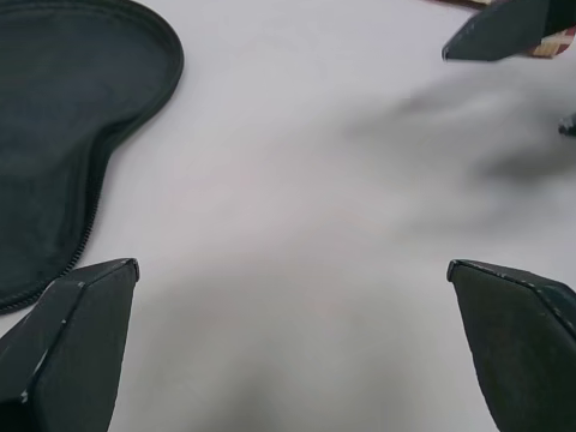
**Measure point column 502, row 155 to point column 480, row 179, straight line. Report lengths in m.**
around 0.028 metres

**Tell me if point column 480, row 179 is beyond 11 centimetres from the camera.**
yep

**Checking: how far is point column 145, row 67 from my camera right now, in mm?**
around 283 millimetres

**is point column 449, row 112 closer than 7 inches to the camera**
nope

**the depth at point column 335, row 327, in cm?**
around 16.3 centimetres

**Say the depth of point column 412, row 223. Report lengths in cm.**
around 20.9 centimetres

